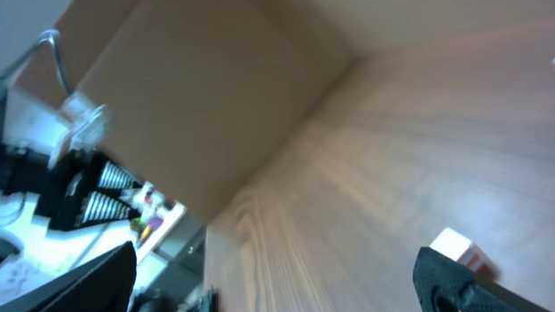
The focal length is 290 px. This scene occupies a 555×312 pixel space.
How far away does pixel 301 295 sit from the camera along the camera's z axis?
0.43 m

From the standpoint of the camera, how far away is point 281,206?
67.8cm

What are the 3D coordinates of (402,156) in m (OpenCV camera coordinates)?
(0.201, 0.001, 0.462)

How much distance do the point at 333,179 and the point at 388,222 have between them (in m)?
0.19

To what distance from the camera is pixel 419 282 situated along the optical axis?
0.303 ft

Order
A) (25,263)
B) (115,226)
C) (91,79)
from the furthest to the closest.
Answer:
(91,79) > (25,263) > (115,226)

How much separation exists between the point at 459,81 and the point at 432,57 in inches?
5.53

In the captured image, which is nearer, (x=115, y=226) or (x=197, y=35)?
(x=115, y=226)

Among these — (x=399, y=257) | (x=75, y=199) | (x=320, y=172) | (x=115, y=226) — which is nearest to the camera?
(x=75, y=199)

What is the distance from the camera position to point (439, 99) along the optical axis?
1.595 feet

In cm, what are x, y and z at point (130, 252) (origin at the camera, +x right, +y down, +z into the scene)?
(-4.7, 3.1, 9.1)

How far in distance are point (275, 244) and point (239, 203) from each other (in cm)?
35.7

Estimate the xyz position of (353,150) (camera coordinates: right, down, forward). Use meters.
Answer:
(0.157, -0.012, 0.592)

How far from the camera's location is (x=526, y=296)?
0.23m

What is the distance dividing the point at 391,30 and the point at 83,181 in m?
0.74

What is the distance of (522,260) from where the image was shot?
0.821 feet

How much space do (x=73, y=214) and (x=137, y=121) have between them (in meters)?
0.66

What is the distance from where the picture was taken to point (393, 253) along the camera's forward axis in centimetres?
35.7

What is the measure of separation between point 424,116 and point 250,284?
0.44 meters

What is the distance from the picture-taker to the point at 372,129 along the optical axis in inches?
23.19

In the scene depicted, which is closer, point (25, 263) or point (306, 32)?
point (25, 263)

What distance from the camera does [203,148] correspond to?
0.96m

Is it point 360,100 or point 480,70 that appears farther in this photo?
point 360,100
